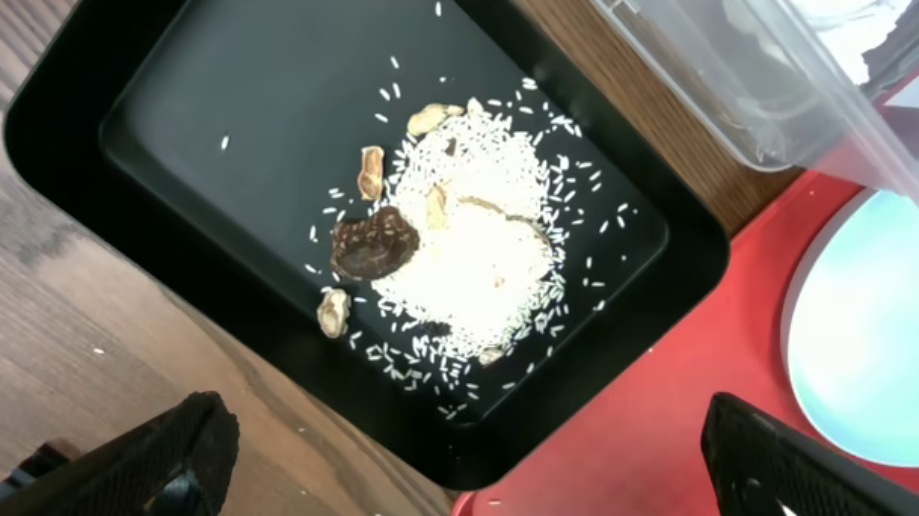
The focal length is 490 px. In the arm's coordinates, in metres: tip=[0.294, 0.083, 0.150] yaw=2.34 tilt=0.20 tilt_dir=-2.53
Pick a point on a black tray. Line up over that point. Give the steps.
Black tray: pixel (213, 109)
Spot straight below the gripper: (458, 236)
Gap right in the image ≈ -0.116 m
Gap up in the image ≈ 0.060 m
Image right, in the arm's axes = (cos(yaw), sin(yaw)) = (cos(2.34), sin(2.34)) = (-0.696, 0.718)
Image up, in the arm's axes = (-sin(yaw), cos(yaw)) = (-0.718, -0.696)
Move = gap right · image right + gap up · image up = -0.116 · (-0.696, 0.718) + 0.060 · (-0.718, -0.696) = (0.038, -0.125) m
Goal = tip + move = (0.294, 0.083) + (0.038, -0.125) = (0.332, -0.042) m
Length of the move = √(0.038² + (-0.125)²) = 0.131 m
Already lined up (within 0.02 m)? 0.131 ≥ 0.02, so no
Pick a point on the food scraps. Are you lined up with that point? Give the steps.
Food scraps: pixel (470, 260)
Spot straight below the gripper: (458, 236)
Gap right in the image ≈ 0.006 m
Gap up in the image ≈ -0.013 m
Image right, in the arm's axes = (cos(yaw), sin(yaw)) = (cos(2.34), sin(2.34)) = (-0.696, 0.718)
Image up, in the arm's axes = (-sin(yaw), cos(yaw)) = (-0.718, -0.696)
Move = gap right · image right + gap up · image up = 0.006 · (-0.696, 0.718) + (-0.013) · (-0.718, -0.696) = (0.005, 0.013) m
Goal = tip + move = (0.294, 0.083) + (0.005, 0.013) = (0.299, 0.096) m
Length of the move = √(0.005² + 0.013²) = 0.014 m
Lined up (within 0.02 m)? 0.014 < 0.02, so yes
